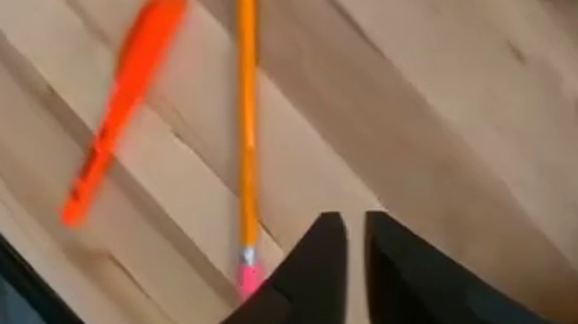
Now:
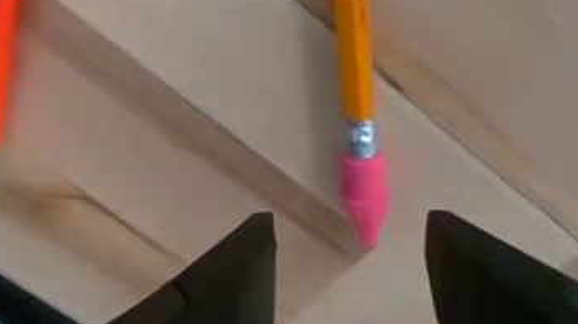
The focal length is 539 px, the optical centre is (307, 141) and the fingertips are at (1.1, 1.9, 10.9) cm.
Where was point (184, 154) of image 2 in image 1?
[167, 246]
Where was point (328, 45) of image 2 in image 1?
[236, 203]
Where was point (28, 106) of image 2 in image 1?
[97, 209]
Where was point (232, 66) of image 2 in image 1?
[195, 208]
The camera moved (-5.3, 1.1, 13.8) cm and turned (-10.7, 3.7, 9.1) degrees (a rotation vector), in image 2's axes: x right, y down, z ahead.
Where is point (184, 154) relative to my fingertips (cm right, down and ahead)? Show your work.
Match in image 1: (167, 246)
Lens distortion: small
With the camera's turn undone = (167, 246) rotated by (10.7, -3.7, -9.1) degrees = (143, 169)
Parallax in x = 143 - 184 = -41 px
Pixels from centre = 143 - 307 = -164 px
Depth = (focal length * move right - pixels from centre * move ahead) / parallax = (539 * (-5.3) - (-164) * 13.8) / (-41) = (-2856.7 - (-2263.2)) / (-41) = -593.5 / (-41) = 14.5 cm
Right of the camera = (x - centre x) * depth / focal length = (184 - 307) * 14.5 / 539 = -3.3 cm
Down from the camera = (y - centre y) * depth / focal length = (154 - 141) * 14.5 / 539 = 0.3 cm
From the fingertips = (right, down, depth) - fingertips = (-3.3, 0.3, 14.5) - (1.1, 1.9, 10.9) = (-4.4, -1.6, 3.6) cm
Between the fingers? no
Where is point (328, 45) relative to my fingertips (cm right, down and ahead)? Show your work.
Match in image 1: (236, 203)
Lens distortion: small
With the camera's turn undone = (236, 203) rotated by (10.7, -3.7, -9.1) degrees = (204, 116)
Parallax in x = 204 - 328 = -124 px
Pixels from centre = 204 - 307 = -103 px
Depth = (focal length * move right - pixels from centre * move ahead) / parallax = (539 * (-5.3) - (-103) * 13.8) / (-124) = (-2856.7 - (-1421.4)) / (-124) = -1435.3 / (-124) = 11.6 cm
Right of the camera = (x - centre x) * depth / focal length = (328 - 307) * 11.6 / 539 = 0.5 cm
Down from the camera = (y - centre y) * depth / focal length = (45 - 141) * 11.6 / 539 = -2.1 cm
From the fingertips = (right, down, depth) - fingertips = (0.5, -2.1, 11.6) - (1.1, 1.9, 10.9) = (-0.6, -4.0, 0.7) cm
Between the fingers? no
